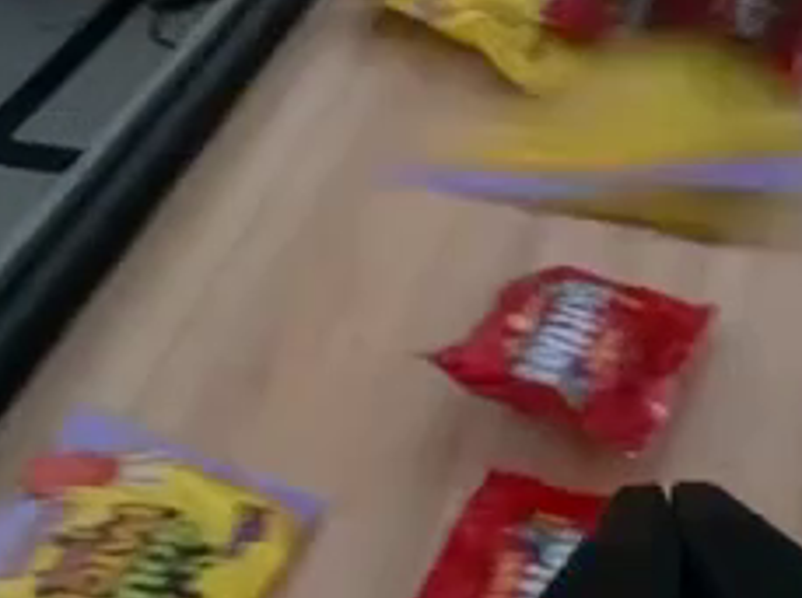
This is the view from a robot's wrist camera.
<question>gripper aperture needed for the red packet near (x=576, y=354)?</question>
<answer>roughly 2.2 inches</answer>
